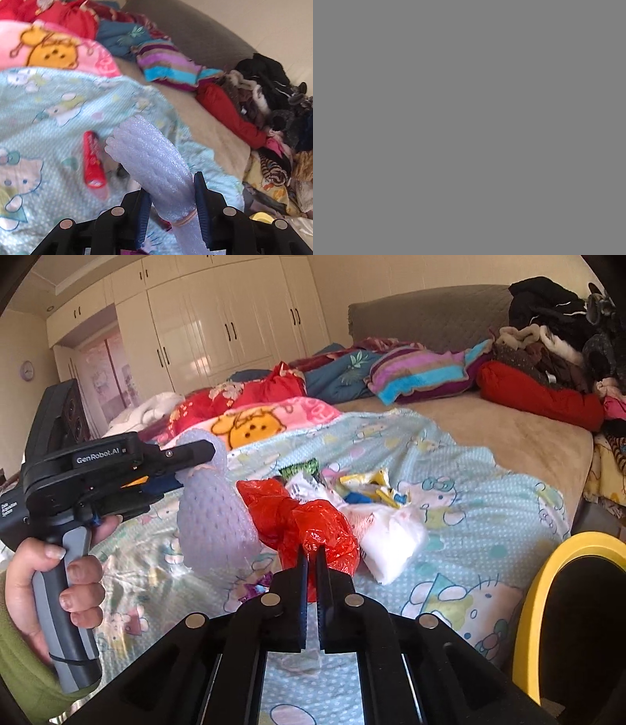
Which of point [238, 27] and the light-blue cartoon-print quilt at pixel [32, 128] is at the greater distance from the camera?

point [238, 27]

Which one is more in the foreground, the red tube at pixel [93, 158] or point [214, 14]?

red tube at pixel [93, 158]

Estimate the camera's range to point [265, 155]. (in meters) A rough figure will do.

0.91

